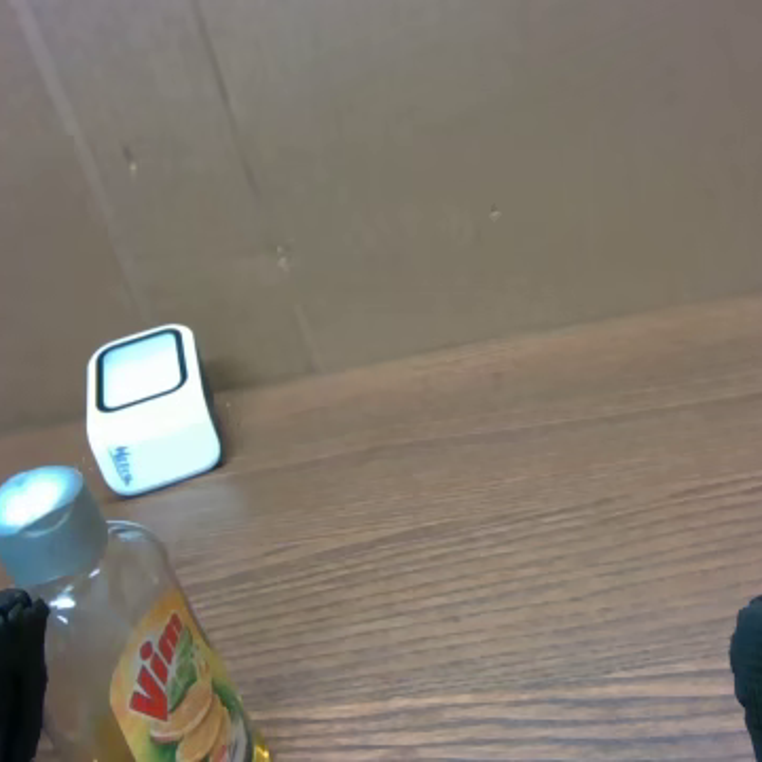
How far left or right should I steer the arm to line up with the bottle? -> 8.6 centimetres to the left
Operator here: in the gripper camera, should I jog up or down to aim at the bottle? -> down
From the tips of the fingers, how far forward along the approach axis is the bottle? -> 8.6 centimetres
